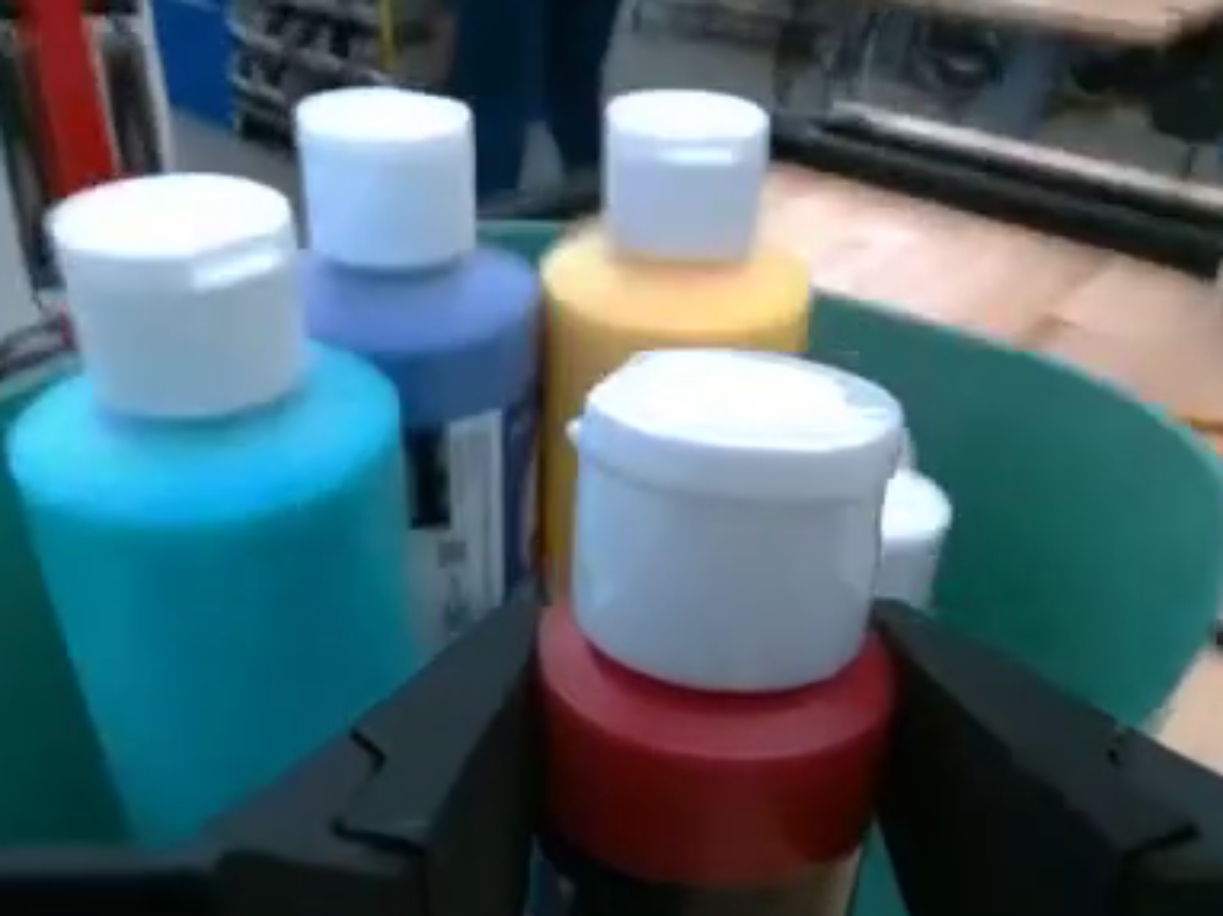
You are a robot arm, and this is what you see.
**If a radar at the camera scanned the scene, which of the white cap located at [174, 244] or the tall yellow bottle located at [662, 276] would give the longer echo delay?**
The tall yellow bottle

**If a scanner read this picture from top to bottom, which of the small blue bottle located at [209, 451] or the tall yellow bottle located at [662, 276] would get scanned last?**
The small blue bottle

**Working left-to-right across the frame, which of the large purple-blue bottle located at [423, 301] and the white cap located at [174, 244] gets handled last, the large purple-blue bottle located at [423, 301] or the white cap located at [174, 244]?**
The large purple-blue bottle

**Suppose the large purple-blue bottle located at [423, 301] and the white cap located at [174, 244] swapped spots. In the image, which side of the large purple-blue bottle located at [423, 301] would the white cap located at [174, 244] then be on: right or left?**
Right

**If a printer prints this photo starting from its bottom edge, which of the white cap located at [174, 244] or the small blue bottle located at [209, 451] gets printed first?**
The small blue bottle

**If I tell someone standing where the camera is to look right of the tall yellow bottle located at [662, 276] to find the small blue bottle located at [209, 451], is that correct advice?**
No

